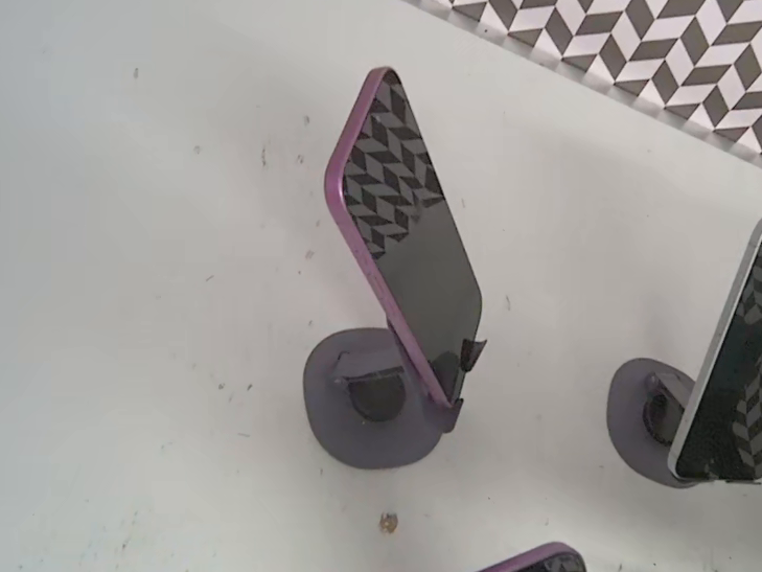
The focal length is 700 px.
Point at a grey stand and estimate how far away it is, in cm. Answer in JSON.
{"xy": [376, 418], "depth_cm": 40.9}
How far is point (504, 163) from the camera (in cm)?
51.9
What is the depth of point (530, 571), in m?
0.256
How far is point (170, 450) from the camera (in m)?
0.372
